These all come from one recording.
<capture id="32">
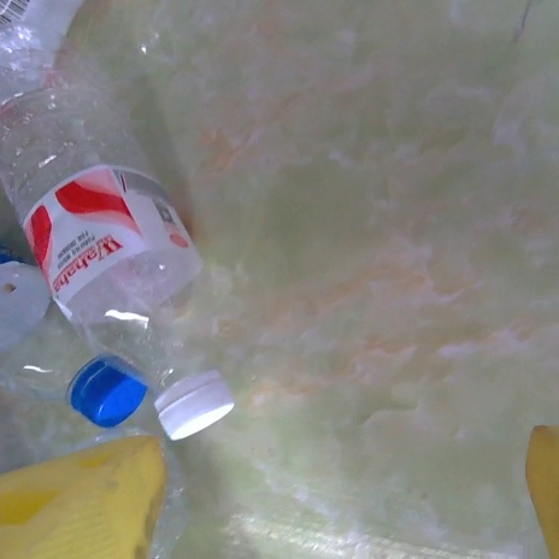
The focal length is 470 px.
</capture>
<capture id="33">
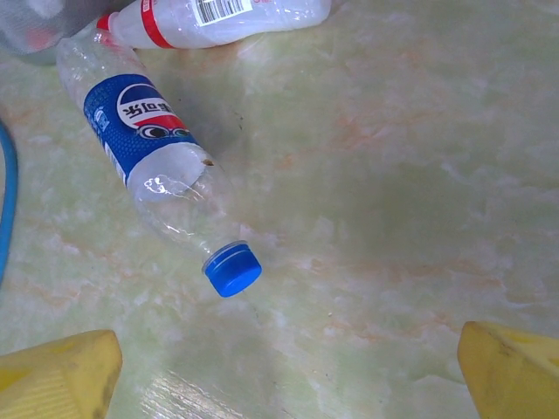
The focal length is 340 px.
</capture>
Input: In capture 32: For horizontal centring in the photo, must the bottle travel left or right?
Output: Right
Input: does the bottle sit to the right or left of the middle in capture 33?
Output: Left
